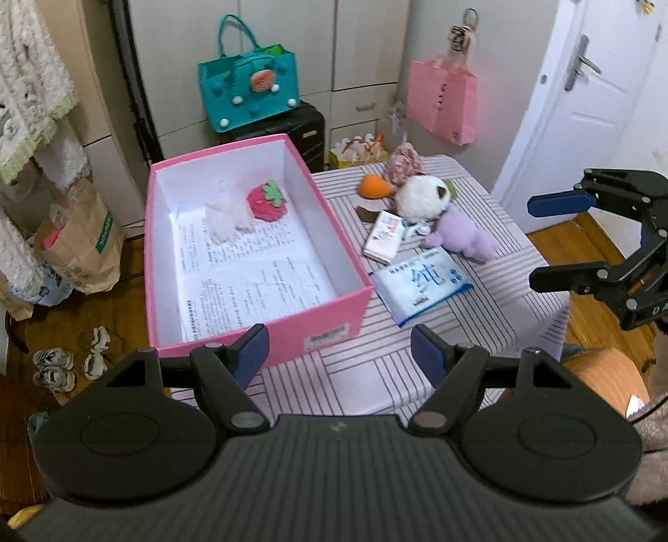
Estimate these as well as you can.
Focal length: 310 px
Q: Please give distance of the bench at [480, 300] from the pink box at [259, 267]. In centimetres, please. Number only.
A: 30.8
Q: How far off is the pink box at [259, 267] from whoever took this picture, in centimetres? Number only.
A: 40.8
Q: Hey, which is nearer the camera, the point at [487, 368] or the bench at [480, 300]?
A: point at [487, 368]
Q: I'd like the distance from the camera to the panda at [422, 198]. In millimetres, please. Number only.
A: 437
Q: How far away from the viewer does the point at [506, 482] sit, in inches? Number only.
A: 1.5
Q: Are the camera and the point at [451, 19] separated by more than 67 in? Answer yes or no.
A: no
